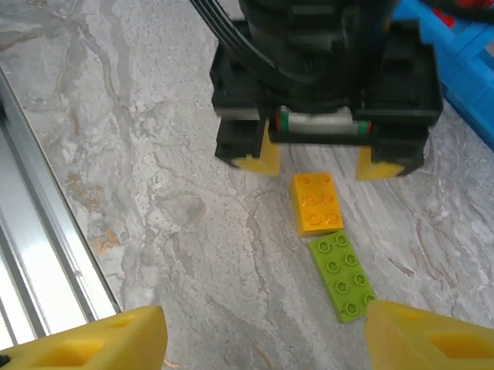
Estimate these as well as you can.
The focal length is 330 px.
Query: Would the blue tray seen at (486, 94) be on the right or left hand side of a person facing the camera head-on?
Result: left
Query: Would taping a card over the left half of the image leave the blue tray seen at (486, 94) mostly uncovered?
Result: yes
